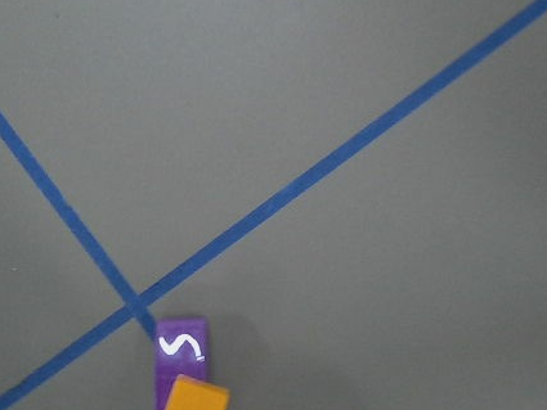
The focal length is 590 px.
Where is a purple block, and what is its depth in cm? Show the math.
Pixel: (180, 341)
Edge pixels: (155, 372), (206, 372)
Size in the image = 206 - 155 = 51 px
Actual size ≈ 3.1 cm
Distance from the camera = focal length × actual size / size in the image = 590 × 3.1 / 51 = 35.9 cm
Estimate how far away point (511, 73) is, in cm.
37.6
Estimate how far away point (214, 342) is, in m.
0.389
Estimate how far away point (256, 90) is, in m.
0.387
